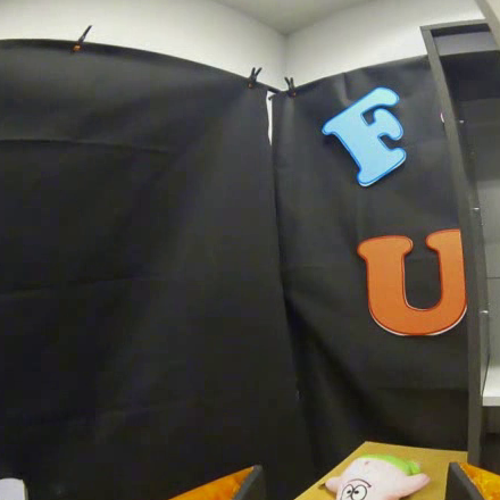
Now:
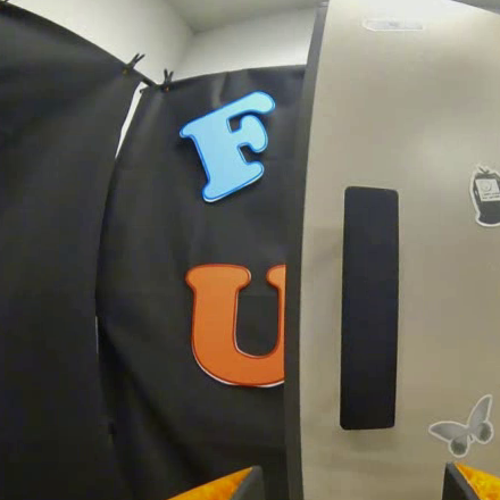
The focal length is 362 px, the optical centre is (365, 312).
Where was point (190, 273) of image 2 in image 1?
[360, 246]
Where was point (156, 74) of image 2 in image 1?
[278, 82]
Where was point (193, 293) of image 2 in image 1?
[365, 262]
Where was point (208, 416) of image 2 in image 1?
[386, 364]
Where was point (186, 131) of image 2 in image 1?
[328, 128]
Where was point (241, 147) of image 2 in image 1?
[380, 136]
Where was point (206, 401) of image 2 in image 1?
[383, 353]
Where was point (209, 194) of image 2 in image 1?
[364, 180]
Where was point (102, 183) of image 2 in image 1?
[265, 182]
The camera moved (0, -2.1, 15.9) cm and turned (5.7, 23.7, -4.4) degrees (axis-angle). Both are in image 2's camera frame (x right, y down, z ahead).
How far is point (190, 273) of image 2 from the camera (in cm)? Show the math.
Same point in image 1: (360, 246)
Lens distortion: too large to triangulate
Depth ≈ 74.1 cm
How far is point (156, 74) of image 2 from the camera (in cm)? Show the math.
Same point in image 1: (278, 82)
Lens distortion: too large to triangulate
Depth ≈ 74.5 cm
